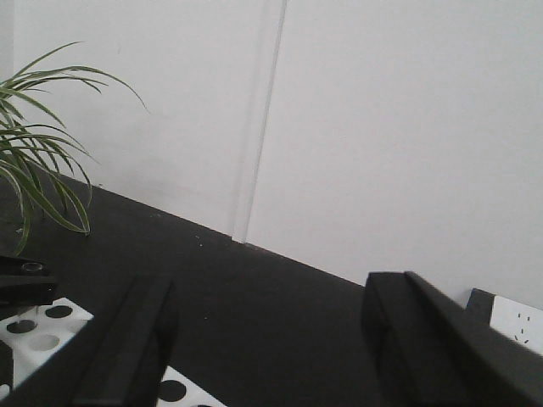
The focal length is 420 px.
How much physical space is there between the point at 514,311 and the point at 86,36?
1002 millimetres

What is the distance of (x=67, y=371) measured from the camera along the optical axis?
7.6 cm

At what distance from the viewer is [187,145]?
2.896 ft

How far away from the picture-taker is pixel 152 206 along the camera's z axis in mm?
954

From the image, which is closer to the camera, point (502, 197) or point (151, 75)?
point (502, 197)

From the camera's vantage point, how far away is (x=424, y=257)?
2.325ft

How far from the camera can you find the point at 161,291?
10.9 cm

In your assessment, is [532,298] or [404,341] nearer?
[404,341]

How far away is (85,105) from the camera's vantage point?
0.99 metres

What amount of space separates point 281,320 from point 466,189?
1.161 ft

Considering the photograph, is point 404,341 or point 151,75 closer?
point 404,341

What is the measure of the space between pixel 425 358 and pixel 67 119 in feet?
3.62

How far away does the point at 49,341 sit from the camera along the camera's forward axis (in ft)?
1.15

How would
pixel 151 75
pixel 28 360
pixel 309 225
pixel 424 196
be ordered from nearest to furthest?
1. pixel 28 360
2. pixel 424 196
3. pixel 309 225
4. pixel 151 75

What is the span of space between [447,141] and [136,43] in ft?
2.15

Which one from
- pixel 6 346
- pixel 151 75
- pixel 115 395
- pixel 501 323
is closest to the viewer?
pixel 115 395

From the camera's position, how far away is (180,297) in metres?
0.65

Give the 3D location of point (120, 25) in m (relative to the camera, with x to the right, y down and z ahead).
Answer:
(-0.326, -0.354, 0.909)

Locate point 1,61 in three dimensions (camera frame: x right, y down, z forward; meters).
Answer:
(-0.681, -0.322, 1.063)

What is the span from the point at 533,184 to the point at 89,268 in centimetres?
68.0

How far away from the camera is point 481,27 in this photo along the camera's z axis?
0.62m

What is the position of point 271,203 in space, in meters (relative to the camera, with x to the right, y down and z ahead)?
(0.000, 0.029, 0.821)

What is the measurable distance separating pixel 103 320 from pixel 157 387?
0.064 feet
